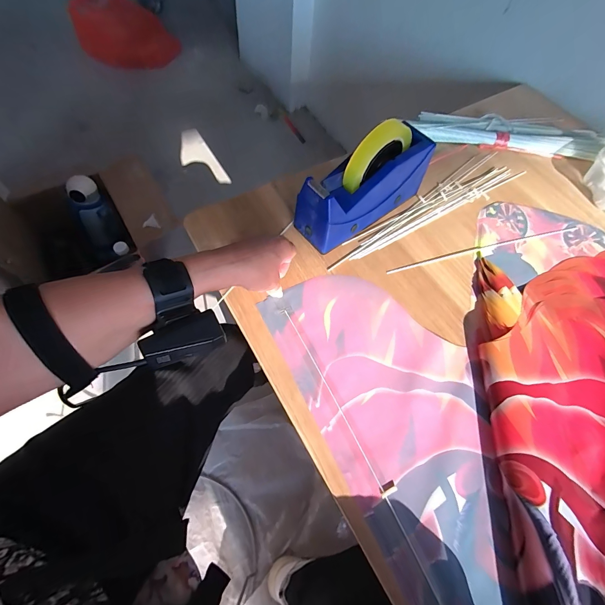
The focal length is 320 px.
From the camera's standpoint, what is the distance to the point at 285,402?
37.0 centimetres

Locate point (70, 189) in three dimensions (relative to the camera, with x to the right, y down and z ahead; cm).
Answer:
(-58.1, -28.2, 81.0)

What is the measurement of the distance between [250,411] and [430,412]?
1.873ft

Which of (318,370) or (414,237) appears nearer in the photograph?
(318,370)

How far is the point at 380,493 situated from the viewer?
33.6cm

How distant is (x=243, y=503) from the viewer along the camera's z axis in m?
0.771

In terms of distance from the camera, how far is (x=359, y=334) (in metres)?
0.411

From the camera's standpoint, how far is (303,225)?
0.457m

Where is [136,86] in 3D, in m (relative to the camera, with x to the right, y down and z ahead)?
(-0.751, -0.978, 1.465)

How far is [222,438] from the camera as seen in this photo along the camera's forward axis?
819 mm

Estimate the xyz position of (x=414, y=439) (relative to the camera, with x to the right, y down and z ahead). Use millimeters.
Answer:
(124, 152, 359)

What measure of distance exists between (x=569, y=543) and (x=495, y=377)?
0.159 meters

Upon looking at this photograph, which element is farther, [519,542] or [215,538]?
[215,538]

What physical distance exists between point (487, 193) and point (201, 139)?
1135 mm

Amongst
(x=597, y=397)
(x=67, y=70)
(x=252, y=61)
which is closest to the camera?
(x=597, y=397)

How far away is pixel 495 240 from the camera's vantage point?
494 millimetres

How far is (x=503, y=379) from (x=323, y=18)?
59.65 inches

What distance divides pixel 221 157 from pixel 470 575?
5.355 ft

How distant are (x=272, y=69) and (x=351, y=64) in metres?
0.511

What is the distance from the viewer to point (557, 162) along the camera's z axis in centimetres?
58.4

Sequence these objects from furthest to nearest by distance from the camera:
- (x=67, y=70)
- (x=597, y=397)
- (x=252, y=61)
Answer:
(x=252, y=61) → (x=67, y=70) → (x=597, y=397)

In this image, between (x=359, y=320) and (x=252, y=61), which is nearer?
(x=359, y=320)

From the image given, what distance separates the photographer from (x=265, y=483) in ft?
2.591
